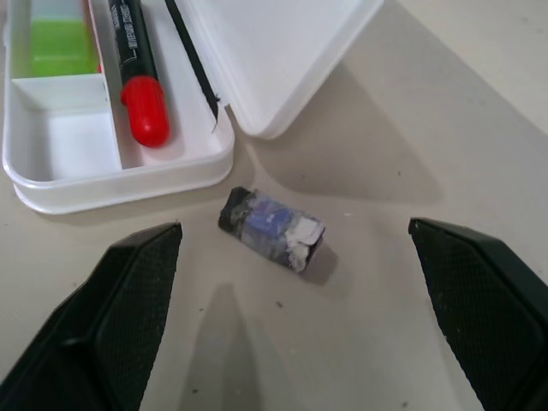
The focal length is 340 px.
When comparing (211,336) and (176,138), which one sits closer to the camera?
(211,336)

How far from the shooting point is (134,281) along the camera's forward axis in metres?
0.069

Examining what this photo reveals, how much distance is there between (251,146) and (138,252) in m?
0.103

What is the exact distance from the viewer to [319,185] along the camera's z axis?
159 millimetres

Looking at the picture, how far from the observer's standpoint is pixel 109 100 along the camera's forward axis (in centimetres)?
14.9

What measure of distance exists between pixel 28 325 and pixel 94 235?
0.035 metres

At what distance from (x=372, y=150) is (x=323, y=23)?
8.1 centimetres

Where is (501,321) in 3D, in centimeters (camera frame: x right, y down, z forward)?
(4.5, 2.3, 6.4)

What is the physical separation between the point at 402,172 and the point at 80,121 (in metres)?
0.161

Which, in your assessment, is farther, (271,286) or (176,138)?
(176,138)

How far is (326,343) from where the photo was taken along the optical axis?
116 mm

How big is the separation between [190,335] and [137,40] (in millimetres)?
147

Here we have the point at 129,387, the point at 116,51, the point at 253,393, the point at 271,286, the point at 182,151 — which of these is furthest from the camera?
the point at 116,51

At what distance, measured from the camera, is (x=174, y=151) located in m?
0.156

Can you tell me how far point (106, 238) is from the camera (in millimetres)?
126

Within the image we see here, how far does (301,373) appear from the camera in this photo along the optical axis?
11.0 centimetres

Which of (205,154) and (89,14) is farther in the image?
(89,14)

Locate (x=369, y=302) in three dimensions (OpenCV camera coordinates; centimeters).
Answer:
(3.8, 3.7, 12.8)

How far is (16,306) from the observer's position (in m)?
0.108

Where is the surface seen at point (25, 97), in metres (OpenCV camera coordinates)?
(-0.107, -0.048, 0.146)

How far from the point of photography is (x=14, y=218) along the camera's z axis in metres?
0.125

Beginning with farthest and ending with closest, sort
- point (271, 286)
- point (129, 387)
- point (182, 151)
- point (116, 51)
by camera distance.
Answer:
point (116, 51), point (182, 151), point (271, 286), point (129, 387)

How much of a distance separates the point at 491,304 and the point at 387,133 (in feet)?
0.460
